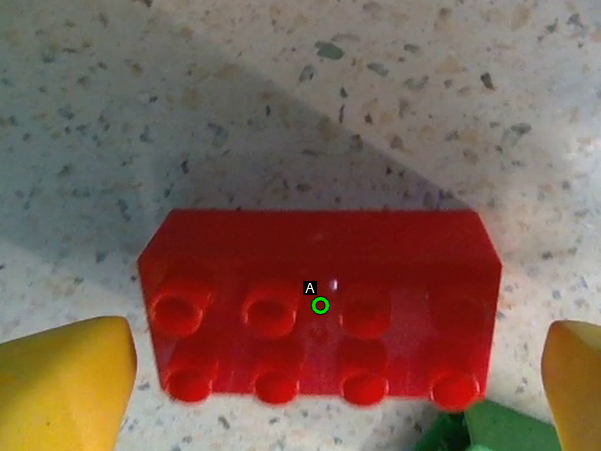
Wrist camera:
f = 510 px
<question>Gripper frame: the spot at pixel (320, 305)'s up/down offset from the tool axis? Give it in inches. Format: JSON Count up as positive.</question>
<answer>{"up_in": 0.4}</answer>
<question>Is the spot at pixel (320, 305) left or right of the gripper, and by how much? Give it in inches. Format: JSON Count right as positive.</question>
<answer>{"right_in": -0.1}</answer>
